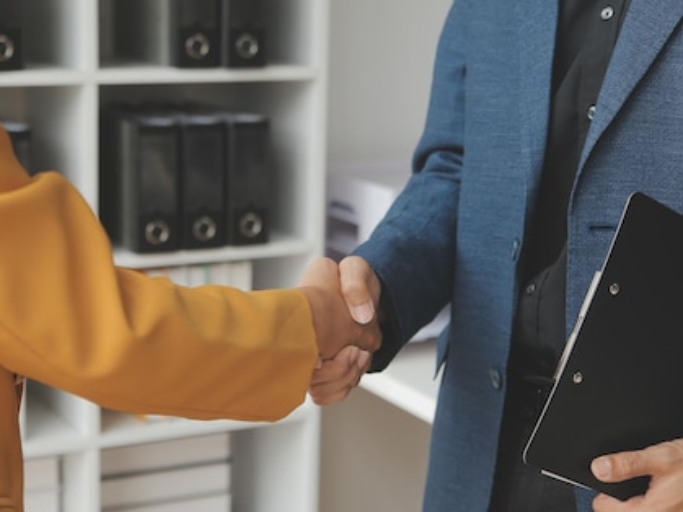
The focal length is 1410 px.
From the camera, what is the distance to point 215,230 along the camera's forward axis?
287 cm

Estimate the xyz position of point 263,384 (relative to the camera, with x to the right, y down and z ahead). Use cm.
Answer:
(-8, 13, 147)

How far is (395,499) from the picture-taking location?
3.62 m

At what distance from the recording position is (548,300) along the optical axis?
5.10 ft

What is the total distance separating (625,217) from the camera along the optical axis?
1.34 m

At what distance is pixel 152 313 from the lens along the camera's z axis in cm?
135

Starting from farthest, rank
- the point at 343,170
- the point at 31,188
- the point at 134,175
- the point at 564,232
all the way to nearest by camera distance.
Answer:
1. the point at 343,170
2. the point at 134,175
3. the point at 564,232
4. the point at 31,188

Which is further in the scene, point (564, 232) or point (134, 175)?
point (134, 175)

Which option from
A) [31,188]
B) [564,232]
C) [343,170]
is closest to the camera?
[31,188]

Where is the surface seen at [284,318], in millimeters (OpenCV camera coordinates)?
(-61, 67, 1497)

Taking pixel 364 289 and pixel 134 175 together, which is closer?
pixel 364 289

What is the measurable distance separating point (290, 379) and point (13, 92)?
167 centimetres

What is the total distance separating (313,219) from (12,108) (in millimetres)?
676

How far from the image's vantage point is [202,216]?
9.34 ft

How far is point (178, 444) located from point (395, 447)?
0.71m

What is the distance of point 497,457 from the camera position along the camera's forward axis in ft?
5.27

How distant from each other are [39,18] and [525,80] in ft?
4.96

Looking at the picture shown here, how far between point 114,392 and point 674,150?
23.9 inches

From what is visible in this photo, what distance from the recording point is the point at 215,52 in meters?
2.82

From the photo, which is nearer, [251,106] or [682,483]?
[682,483]

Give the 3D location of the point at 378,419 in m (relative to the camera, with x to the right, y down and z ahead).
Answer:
(0.09, 0.41, 3.53)

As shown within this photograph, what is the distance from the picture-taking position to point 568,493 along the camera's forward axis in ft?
5.03

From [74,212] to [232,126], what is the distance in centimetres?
154
